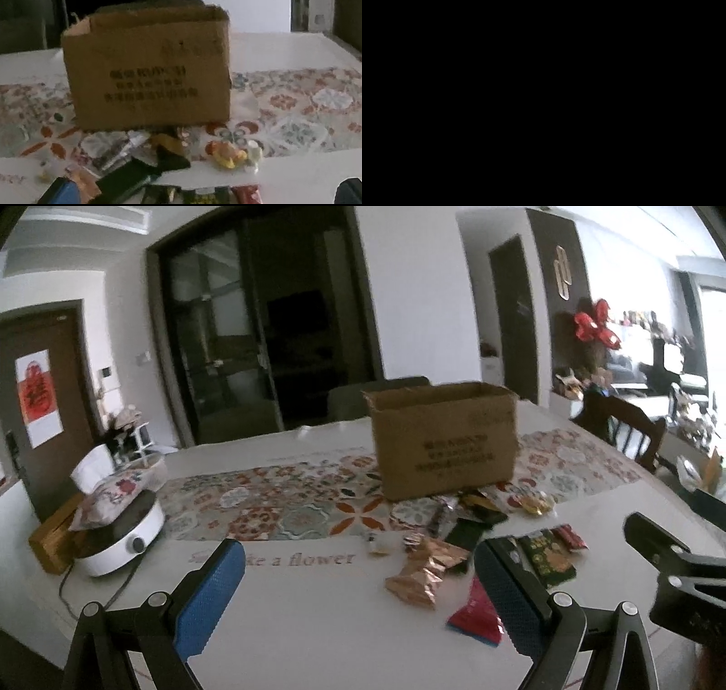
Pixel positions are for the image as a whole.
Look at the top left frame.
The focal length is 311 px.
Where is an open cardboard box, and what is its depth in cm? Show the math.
Location: (148, 73)
Opposite edges: (65, 70), (230, 60)
Span in pixels = √((230 − 65)² + (70 − 60)²) = 165 px
Actual span ≈ 22.7 cm
Distance = focal length × actual span / span in pixels = 311 × 22.7 / 165 = 42.8 cm
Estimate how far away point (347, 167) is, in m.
0.341
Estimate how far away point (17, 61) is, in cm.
83.1
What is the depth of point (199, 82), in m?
0.418
